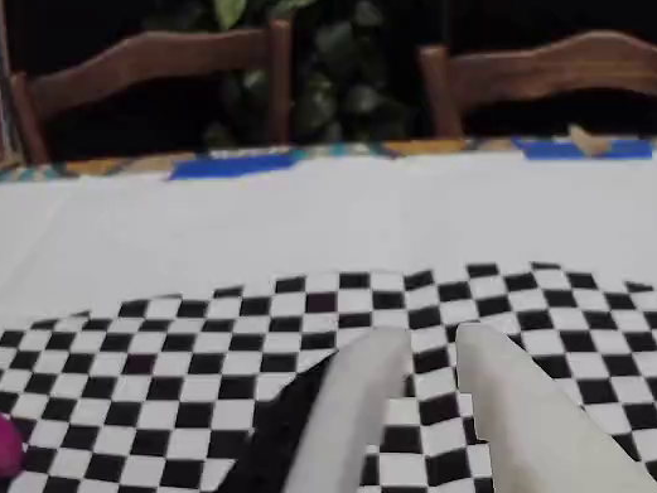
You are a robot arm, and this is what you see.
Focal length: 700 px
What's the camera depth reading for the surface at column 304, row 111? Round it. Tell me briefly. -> Looks like 39 inches.
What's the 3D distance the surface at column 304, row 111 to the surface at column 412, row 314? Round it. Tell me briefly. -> Roughly 25 inches in a straight line.
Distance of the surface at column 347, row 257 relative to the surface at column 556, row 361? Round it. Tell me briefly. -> approx 7 inches
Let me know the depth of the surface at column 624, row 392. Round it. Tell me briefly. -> Roughly 12 inches from the viewpoint.
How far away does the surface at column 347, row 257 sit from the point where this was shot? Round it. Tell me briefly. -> The camera is 18 inches from the surface at column 347, row 257.
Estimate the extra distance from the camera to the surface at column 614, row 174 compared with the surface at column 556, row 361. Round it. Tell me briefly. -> Estimated 8 inches.
